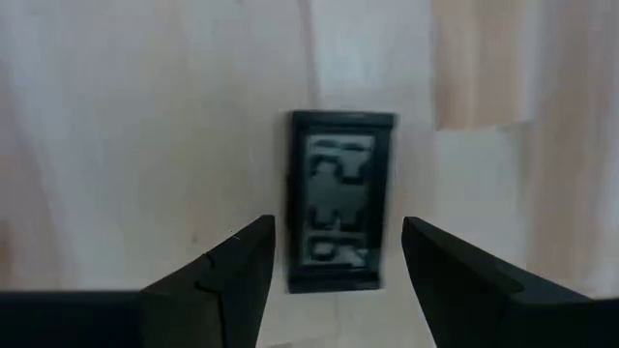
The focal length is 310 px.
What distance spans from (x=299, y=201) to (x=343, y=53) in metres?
0.055

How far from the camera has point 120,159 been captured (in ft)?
0.348

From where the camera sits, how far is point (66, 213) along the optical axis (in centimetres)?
10.6

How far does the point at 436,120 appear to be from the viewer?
0.400 feet

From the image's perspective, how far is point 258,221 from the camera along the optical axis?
0.100 metres

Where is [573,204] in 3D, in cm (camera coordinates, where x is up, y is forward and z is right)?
(-1.3, 14.0, 11.8)

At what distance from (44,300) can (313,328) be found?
0.112 metres

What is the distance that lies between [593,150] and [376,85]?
104mm

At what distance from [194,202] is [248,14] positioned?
0.221ft

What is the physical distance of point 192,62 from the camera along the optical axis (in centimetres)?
10.4

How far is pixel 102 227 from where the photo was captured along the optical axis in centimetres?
10.9

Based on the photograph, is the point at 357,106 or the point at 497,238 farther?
the point at 497,238

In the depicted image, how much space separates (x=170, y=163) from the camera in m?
0.109

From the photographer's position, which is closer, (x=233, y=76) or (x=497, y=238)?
(x=233, y=76)

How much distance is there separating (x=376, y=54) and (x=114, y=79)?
3.51 inches

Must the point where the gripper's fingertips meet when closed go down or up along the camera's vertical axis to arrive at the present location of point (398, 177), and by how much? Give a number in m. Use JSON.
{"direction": "up", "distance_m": 0.018}

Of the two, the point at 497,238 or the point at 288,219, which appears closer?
the point at 288,219

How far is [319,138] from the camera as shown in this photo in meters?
0.102

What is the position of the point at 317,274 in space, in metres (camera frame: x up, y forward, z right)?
(-0.035, 0.110, 0.003)

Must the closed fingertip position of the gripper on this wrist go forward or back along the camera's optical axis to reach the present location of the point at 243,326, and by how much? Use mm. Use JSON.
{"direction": "back", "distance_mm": 35}

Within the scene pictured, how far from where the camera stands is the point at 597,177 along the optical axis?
14.0 centimetres

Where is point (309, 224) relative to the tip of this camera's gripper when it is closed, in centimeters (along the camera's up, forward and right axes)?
(0.2, -0.2, -1.1)

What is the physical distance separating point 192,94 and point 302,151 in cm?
4.2

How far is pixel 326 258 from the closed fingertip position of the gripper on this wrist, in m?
0.012

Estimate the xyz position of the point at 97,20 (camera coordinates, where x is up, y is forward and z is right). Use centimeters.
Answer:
(4.8, 9.7, -6.6)
